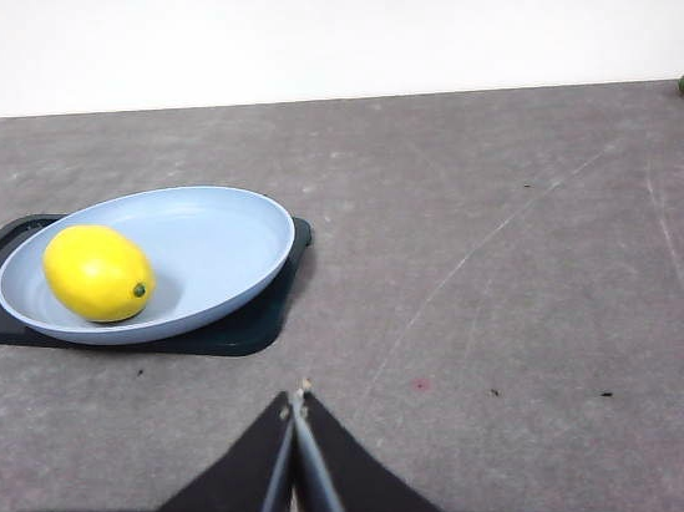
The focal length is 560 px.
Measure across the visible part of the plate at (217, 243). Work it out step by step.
Real span: about 19.0 cm
Opposite edges: (0, 303), (293, 229)
Span in pixels = sqrt((293 - 0)^2 + (303 - 229)^2) = 302 px
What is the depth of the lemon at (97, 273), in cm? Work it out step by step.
Real span: about 7.0 cm
Opposite edges: (50, 241), (145, 305)
Span in pixels = sqrt((145 - 50)^2 + (305 - 241)^2) = 115 px
Distance from the camera = focal length * real span / span in pixels = 560 * 7.0 / 115 = 34.1 cm
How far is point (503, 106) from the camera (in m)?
0.648
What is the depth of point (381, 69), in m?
0.712
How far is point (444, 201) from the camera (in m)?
0.470
